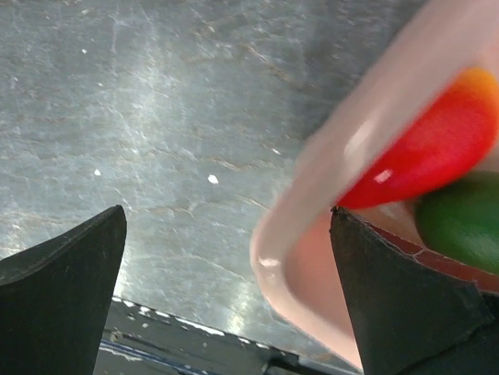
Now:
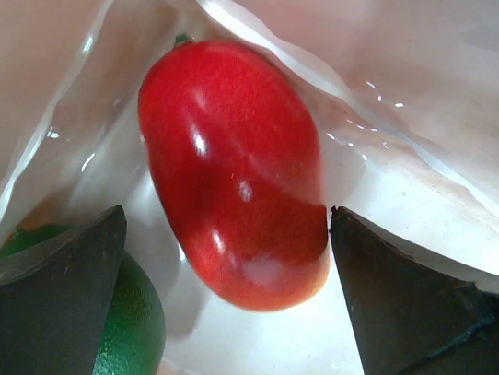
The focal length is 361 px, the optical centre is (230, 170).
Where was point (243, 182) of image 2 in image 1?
out of view
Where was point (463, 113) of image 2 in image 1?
out of view
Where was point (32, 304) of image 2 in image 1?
on the gripper
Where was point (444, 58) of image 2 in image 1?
out of view
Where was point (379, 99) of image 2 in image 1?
out of view
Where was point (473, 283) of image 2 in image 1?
on the gripper
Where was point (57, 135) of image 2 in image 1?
out of view
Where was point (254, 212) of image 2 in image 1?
out of view
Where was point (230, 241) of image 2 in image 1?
out of view
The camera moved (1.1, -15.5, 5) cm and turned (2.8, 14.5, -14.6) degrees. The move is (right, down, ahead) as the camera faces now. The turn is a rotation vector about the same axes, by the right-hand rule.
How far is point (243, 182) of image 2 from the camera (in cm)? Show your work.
In image 1: out of view, so can't triangulate
Depth ≈ 12.8 cm
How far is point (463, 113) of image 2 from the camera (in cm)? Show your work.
In image 1: out of view, so can't triangulate
Depth ≈ 17.0 cm
